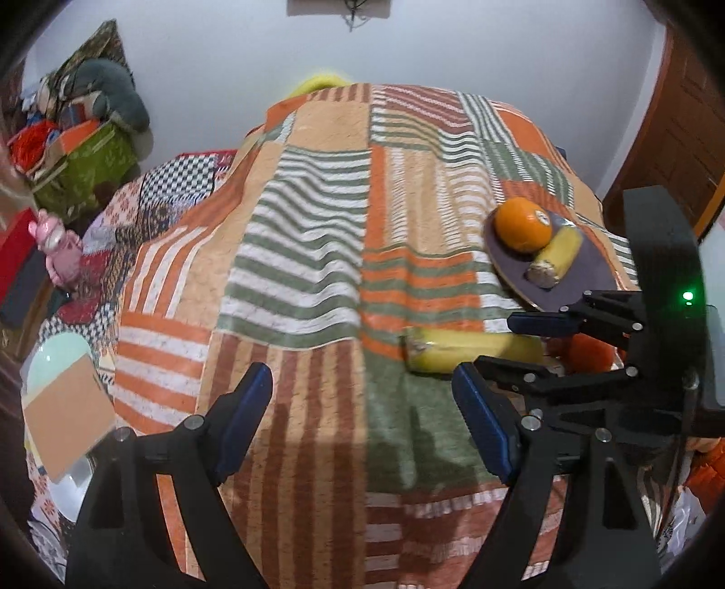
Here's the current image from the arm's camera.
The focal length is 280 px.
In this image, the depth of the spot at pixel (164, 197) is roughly 53.9cm.
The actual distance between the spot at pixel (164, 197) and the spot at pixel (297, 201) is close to 52.2cm.
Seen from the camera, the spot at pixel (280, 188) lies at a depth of 26.8cm.
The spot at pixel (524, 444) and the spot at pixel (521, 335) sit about 15.1cm from each other.
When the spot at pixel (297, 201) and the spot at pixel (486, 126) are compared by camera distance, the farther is the spot at pixel (486, 126).
